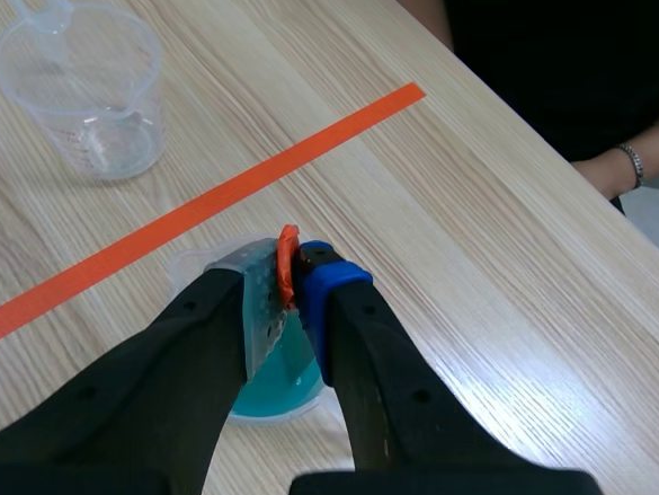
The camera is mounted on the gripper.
### Tell me the distance from the viewpoint to pixel (x=508, y=386). (Unit: cm) Reply in plain English.
The camera is 30.8cm from pixel (x=508, y=386).

### What's the z-distance of pixel (x=90, y=298) from the camera? (Unit: cm) Reply in plain English.
29.4cm, roughly.

### If you measured straight from pixel (x=90, y=298) to pixel (x=536, y=175) with a ruler, what would you get? (Unit: cm) Reply in plain English.
Approximately 37.0cm.

